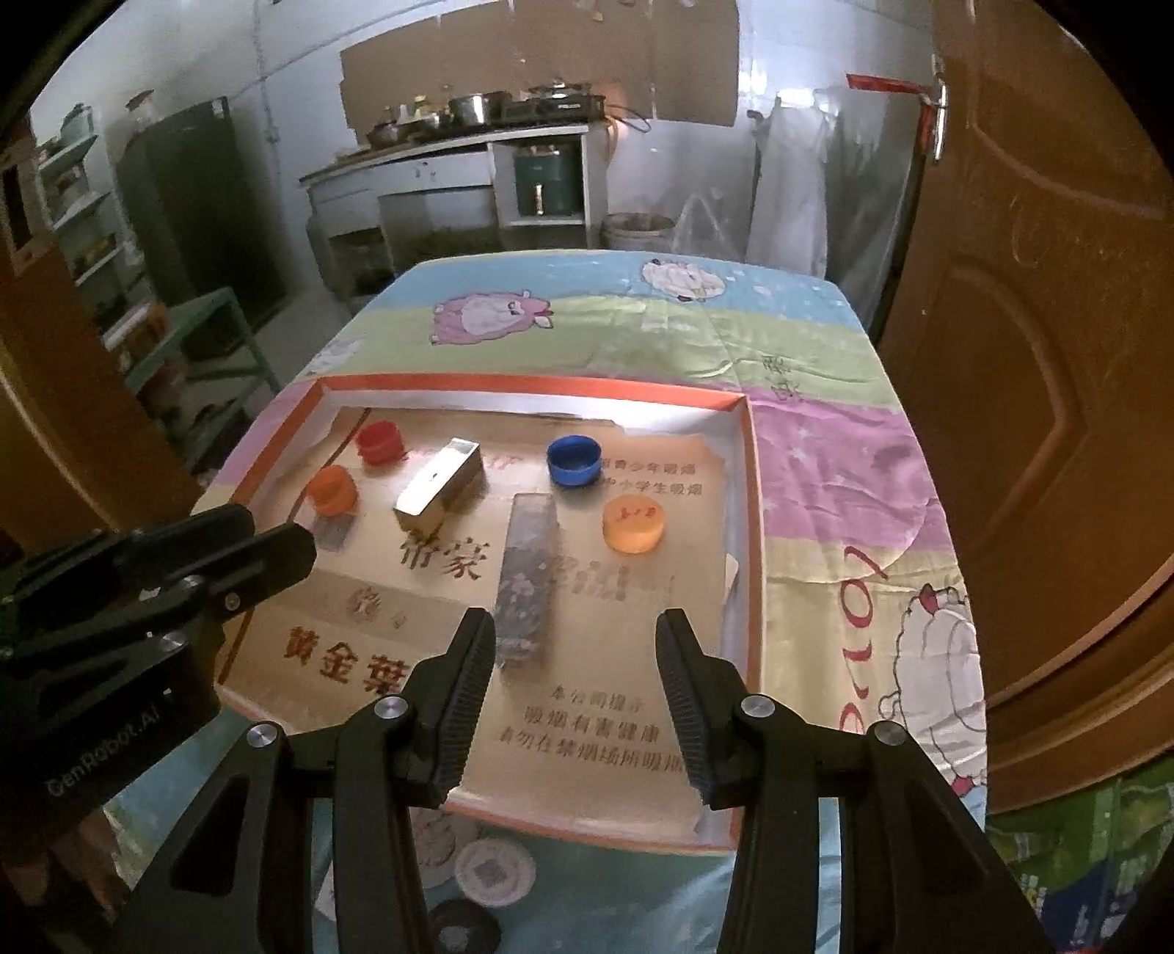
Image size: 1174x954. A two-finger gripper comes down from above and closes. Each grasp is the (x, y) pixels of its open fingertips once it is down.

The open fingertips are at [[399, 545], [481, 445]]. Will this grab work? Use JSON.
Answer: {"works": true}

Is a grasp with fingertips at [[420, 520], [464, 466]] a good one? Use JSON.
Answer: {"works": false, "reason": "too_narrow"}

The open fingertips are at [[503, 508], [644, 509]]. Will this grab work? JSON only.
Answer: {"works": false, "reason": "misses"}

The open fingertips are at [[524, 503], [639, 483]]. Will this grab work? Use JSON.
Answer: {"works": false, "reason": "slips"}

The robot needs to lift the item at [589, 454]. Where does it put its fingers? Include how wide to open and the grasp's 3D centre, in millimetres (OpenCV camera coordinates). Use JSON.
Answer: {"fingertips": [[529, 468], [619, 459]], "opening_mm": 50, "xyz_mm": [-3, -21, 250]}

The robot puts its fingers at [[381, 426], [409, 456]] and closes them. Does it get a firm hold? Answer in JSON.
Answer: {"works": true}

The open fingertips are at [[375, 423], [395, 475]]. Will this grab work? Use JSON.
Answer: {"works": true}

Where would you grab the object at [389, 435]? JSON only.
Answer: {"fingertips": [[348, 467], [415, 431]]}

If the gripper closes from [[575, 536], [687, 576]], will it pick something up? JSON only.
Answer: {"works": false, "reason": "slips"}

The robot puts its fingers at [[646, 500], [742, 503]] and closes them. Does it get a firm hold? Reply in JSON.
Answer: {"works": false, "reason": "finger_hits_object"}

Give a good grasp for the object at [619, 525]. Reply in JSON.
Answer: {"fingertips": [[580, 525], [683, 532]]}

